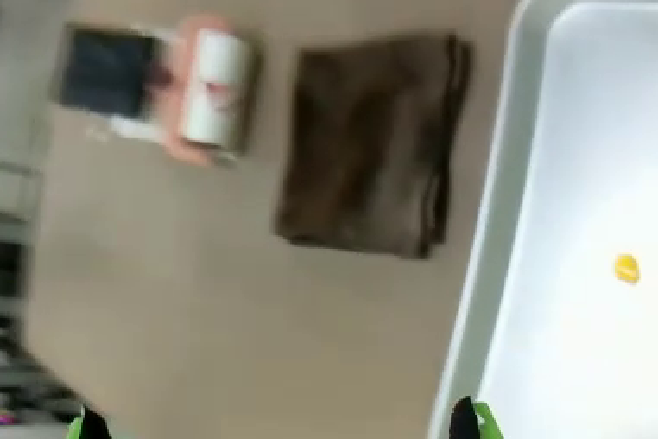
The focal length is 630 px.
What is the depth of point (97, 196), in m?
0.799
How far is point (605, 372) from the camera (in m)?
0.329
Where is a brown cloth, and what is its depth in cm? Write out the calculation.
Pixel: (377, 104)
Endpoints: (357, 251), (388, 39)
Size in the image = sqrt((388 - 357)**2 + (251 - 39)**2) = 214 px
Real size ~ 16.3 cm
Distance from the camera = focal length * real size / size in the image = 630 * 16.3 / 214 = 48.0 cm
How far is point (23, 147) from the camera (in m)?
3.085
